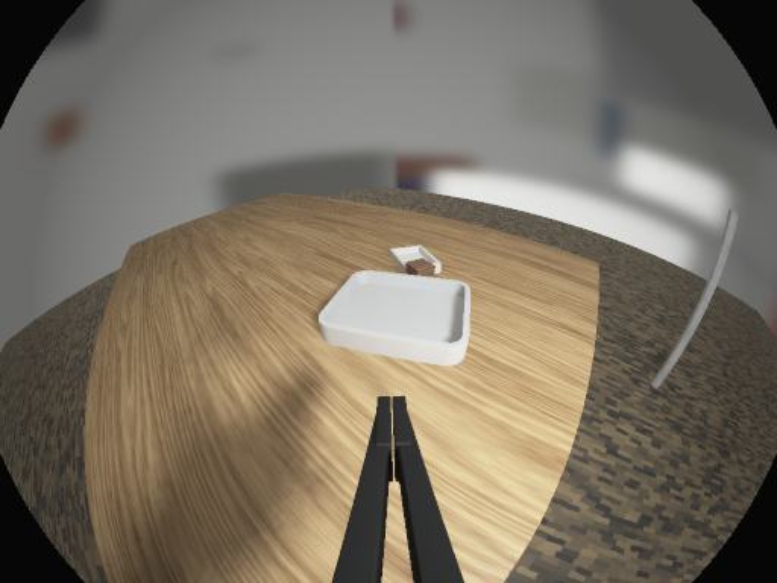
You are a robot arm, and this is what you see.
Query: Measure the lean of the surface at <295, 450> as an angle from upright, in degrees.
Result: 90
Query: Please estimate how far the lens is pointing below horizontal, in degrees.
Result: 31
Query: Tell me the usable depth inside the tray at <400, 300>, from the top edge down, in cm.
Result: 2.1
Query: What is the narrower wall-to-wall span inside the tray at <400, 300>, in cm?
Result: 14.5
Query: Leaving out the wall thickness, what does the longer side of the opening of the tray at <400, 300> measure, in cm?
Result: 17.7
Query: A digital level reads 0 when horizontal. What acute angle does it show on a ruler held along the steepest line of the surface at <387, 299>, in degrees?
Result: 0
